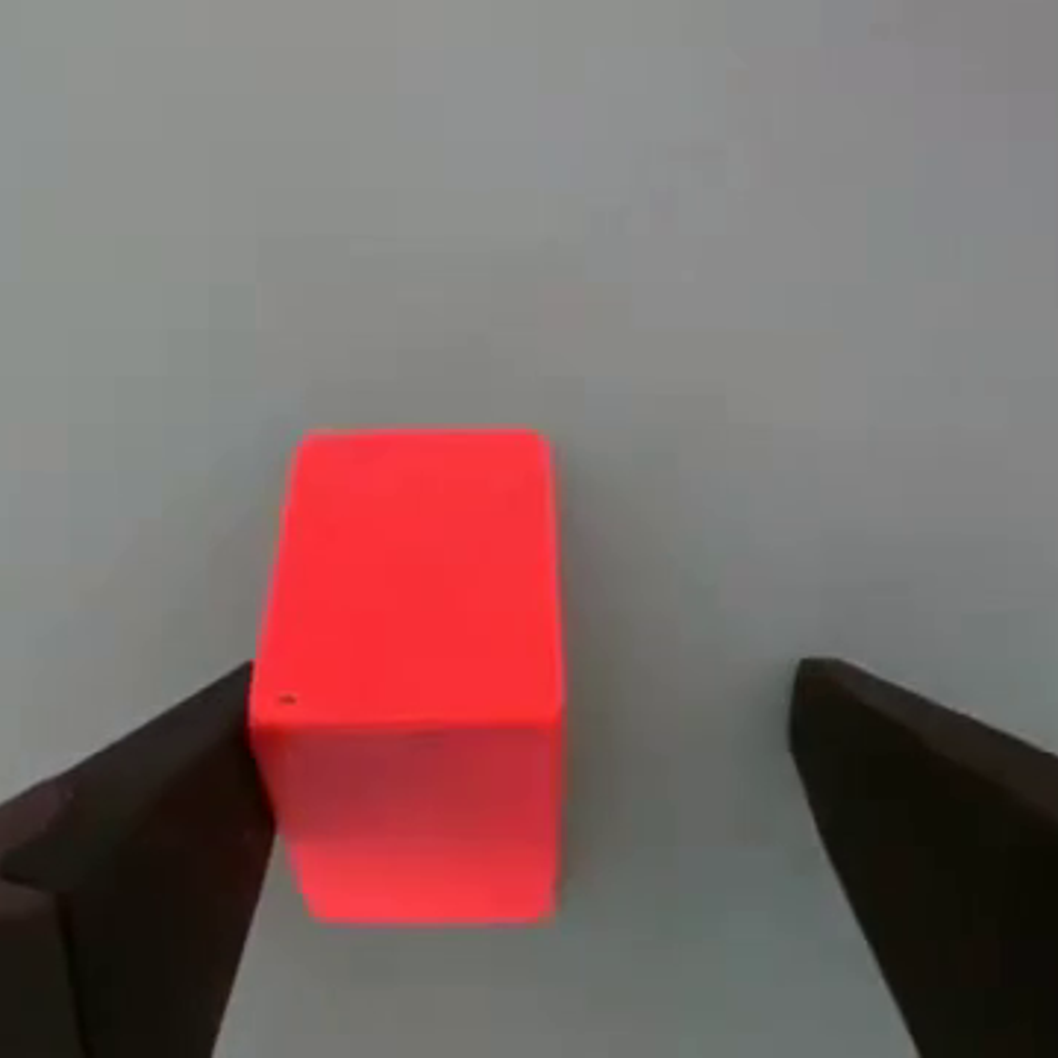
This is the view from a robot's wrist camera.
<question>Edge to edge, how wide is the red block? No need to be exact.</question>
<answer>~3 cm</answer>
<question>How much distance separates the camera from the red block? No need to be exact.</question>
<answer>~9 cm</answer>
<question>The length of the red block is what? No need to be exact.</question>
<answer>~5 cm</answer>
